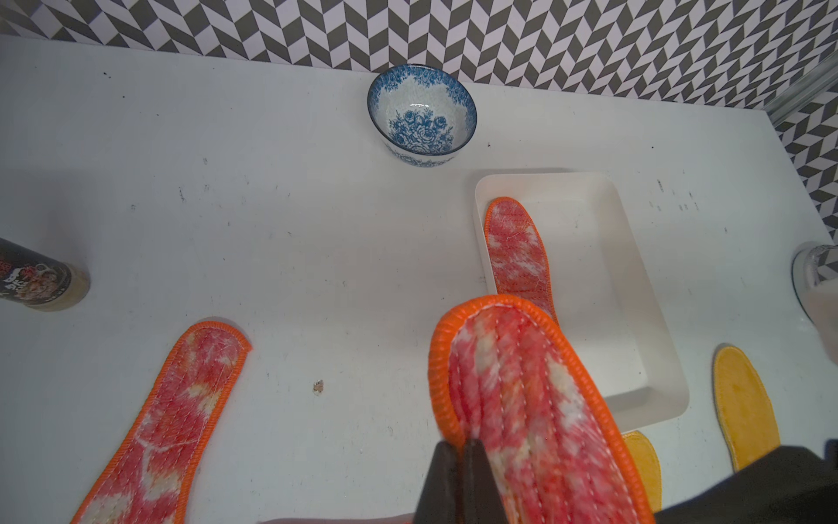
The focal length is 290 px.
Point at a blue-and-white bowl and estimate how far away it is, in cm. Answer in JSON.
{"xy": [423, 112], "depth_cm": 38.3}
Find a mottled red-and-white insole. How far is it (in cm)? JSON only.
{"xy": [513, 239], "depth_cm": 35.0}
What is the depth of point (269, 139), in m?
0.359
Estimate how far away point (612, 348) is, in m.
0.342
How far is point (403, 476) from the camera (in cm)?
27.1
